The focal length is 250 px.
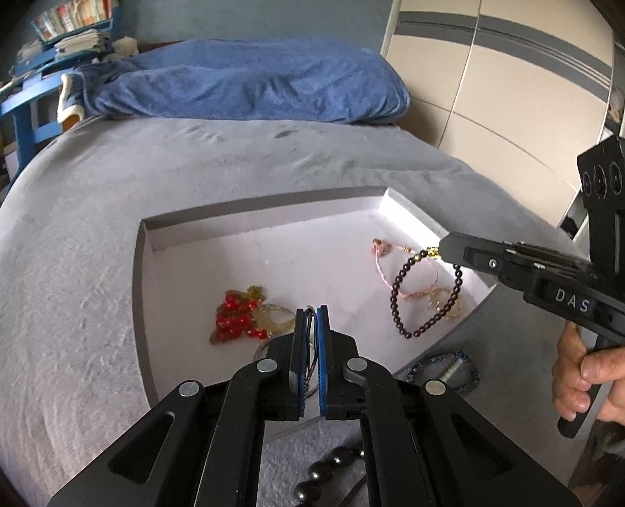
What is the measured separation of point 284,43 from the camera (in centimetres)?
85.7

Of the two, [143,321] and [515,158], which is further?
[515,158]

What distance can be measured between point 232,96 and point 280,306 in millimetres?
810

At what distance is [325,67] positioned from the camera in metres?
0.815

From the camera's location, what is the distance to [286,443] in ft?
0.372

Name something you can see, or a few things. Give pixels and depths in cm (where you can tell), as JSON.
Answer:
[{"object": "blue blanket", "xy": [252, 83], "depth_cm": 71.4}, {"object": "shallow white box", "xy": [264, 201], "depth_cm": 23.9}, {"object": "dark bead bracelet", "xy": [427, 303]}, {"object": "pearl clip", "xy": [448, 368], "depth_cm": 16.4}, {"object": "thin pink bracelet", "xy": [395, 271]}]

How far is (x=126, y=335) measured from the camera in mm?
139

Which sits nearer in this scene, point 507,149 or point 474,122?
point 507,149

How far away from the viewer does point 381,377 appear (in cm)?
7.0

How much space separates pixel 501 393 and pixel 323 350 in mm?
190

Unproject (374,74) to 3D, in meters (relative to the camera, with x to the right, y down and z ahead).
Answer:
(0.250, -0.727, 0.812)

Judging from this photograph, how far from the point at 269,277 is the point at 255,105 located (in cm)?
77.8

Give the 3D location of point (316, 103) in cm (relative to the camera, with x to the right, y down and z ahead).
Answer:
(1.4, -55.8, 81.9)

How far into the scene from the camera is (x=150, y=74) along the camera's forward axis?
1.856ft

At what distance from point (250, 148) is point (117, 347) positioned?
41.6 centimetres

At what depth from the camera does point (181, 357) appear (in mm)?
139

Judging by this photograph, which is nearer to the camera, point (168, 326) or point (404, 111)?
point (168, 326)

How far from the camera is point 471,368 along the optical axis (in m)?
0.165
